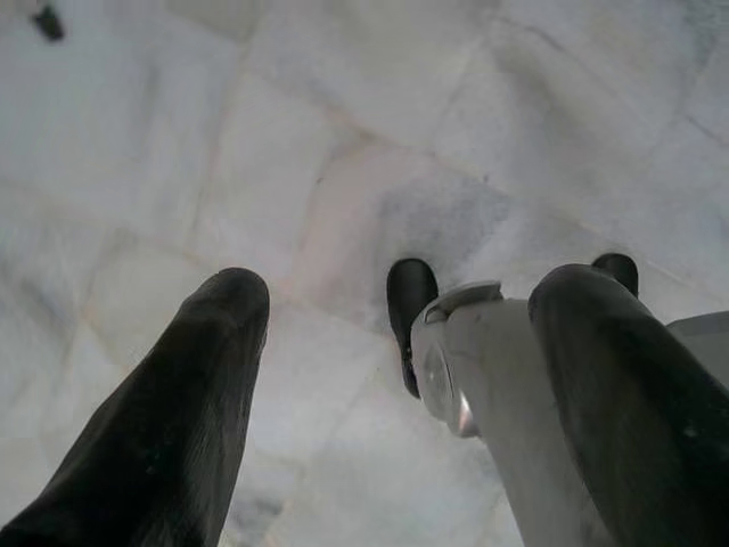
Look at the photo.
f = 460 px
The spot at (x=706, y=236) appears at a camera distance of 62 cm.
The camera's distance to the spot at (x=391, y=172) comes out to 60 cm.
Judging by eye, the spot at (x=89, y=21) is 57 cm from the camera.
The distance of the spot at (x=381, y=129) from the spot at (x=402, y=94) is about 5 cm.
